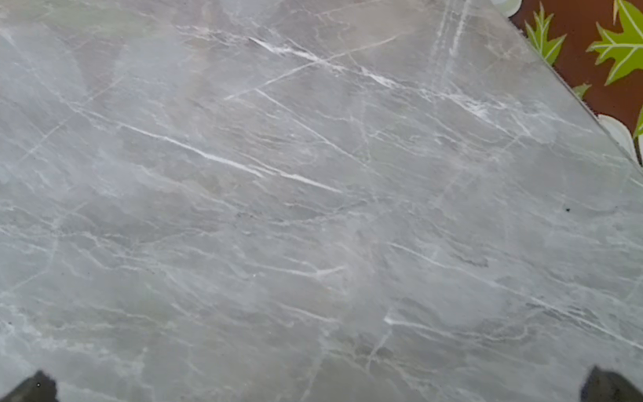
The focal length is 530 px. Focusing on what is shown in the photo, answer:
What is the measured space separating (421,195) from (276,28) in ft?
0.524

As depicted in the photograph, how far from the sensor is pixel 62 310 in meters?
0.215

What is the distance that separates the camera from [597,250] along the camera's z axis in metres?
0.262

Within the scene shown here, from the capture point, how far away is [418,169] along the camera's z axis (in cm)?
28.4

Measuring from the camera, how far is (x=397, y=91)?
1.064 feet

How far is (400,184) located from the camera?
0.275 meters

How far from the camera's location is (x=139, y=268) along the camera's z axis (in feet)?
0.756

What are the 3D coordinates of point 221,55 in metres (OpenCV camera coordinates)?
(-0.064, -0.088, 0.329)

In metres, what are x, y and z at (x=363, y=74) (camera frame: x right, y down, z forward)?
(0.027, -0.077, 0.332)

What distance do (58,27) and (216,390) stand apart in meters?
0.250

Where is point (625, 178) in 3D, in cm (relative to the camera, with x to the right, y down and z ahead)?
(16.7, -1.3, 29.5)

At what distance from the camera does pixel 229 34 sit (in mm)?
346

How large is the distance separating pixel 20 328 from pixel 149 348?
0.049 meters

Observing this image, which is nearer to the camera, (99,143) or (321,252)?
(321,252)

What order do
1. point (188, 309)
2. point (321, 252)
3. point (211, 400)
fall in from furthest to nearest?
point (321, 252) > point (188, 309) > point (211, 400)

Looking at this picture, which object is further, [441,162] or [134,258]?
[441,162]

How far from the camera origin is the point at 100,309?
21.8 centimetres

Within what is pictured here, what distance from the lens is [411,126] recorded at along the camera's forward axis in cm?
30.6

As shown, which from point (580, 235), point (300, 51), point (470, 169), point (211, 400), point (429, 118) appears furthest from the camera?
point (300, 51)

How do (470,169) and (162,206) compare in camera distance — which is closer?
(162,206)

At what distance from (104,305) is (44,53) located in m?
0.175

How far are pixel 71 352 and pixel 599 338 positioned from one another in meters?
0.209

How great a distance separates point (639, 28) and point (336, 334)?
0.958ft
